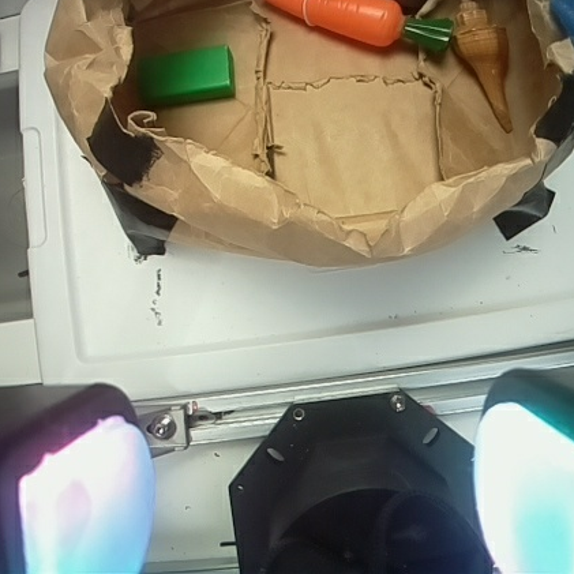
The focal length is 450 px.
To put the orange carrot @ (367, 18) on the opposite side of the green block @ (198, 75) in the camera's view, should it be moved right or left?
=> left
Explaining to a person looking back at the camera: is the green block @ (198, 75) on their left or right relative to the orange carrot?
=> right
